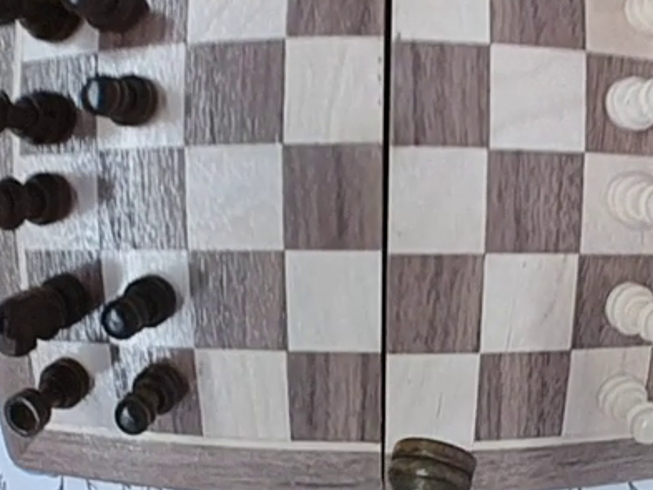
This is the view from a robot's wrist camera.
Is the separation between the spot at (183, 148) and the camera under 0.07 meters?
no
Does the spot at (165, 464) or the spot at (108, 95) sit farther from the camera?
the spot at (165, 464)
The spot at (251, 68) and the spot at (44, 125): distance? A rough figure will do.
about 0.06 meters
Less than 0.3 meters from the camera: is that where the spot at (509, 4) is?
yes
From this vantage point, how far off is the spot at (44, 125)? A rough figure will do.
about 0.15 meters
What's the depth of the spot at (492, 0) in this frame? A rough figure will do.
about 0.15 meters
